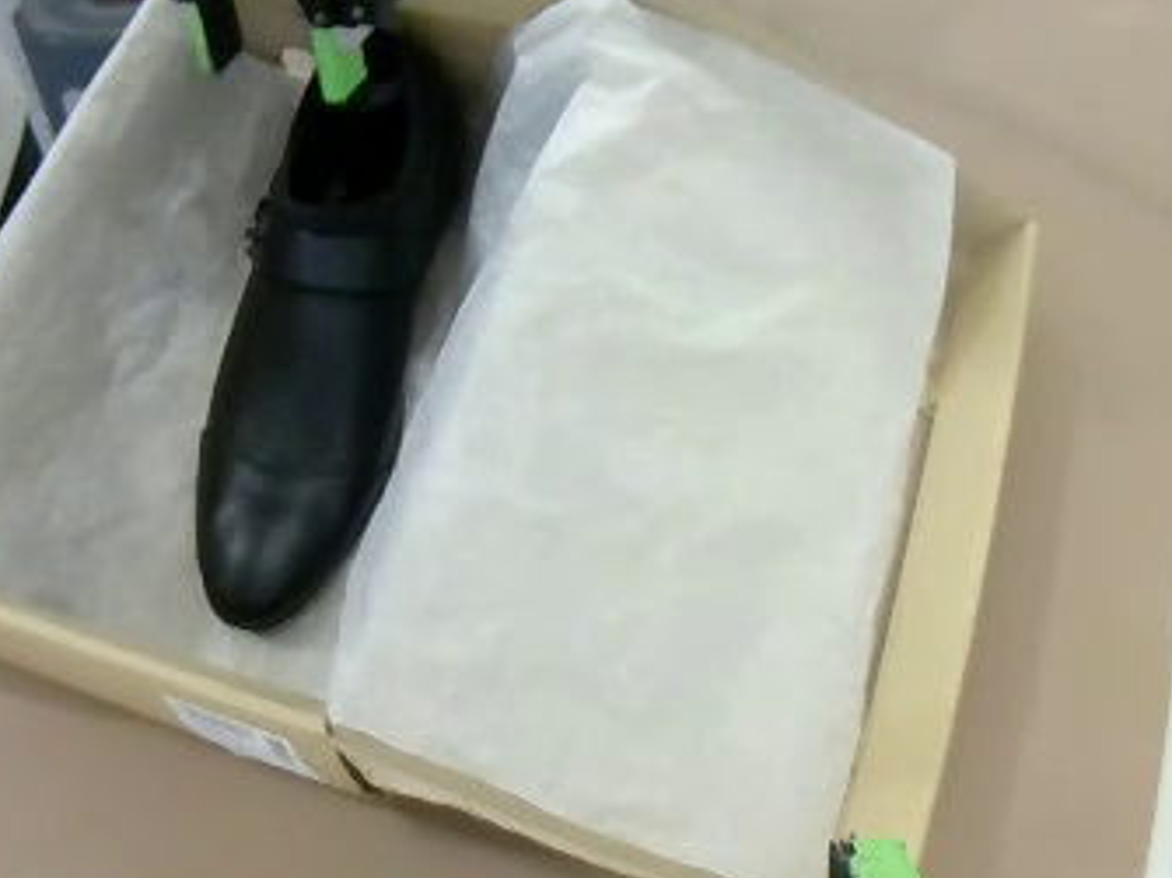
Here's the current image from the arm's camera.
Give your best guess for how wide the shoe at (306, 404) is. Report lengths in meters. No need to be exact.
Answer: roughly 0.07 metres
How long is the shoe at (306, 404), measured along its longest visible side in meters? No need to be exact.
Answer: roughly 0.25 metres
